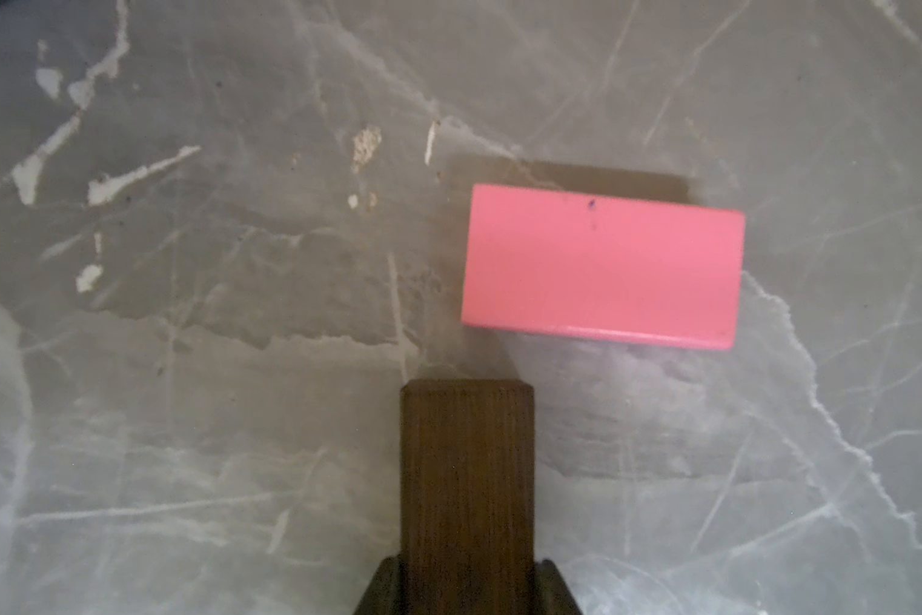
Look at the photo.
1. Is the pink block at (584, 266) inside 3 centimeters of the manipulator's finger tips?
No.
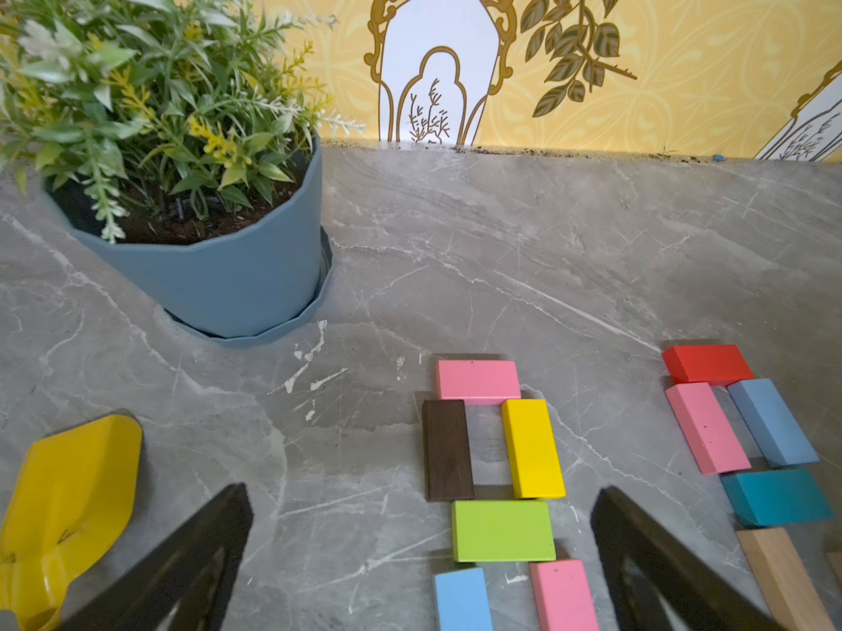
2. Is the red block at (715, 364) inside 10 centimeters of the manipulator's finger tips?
No.
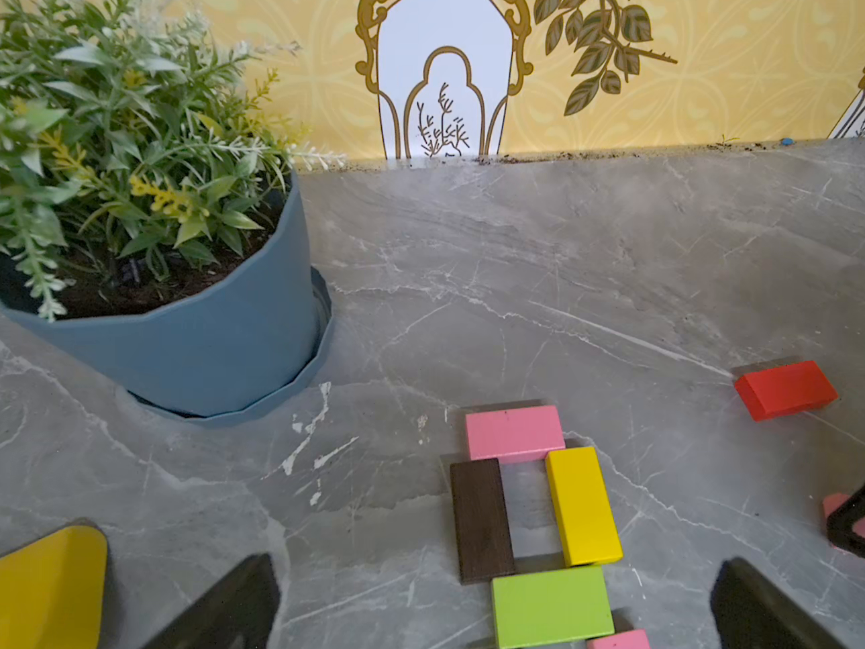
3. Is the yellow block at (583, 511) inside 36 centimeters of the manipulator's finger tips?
Yes.
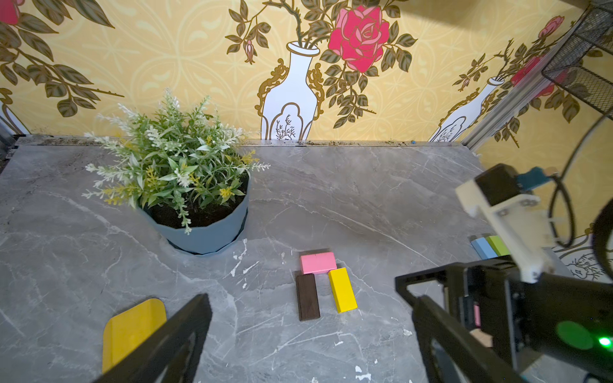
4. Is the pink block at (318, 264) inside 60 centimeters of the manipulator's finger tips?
Yes.
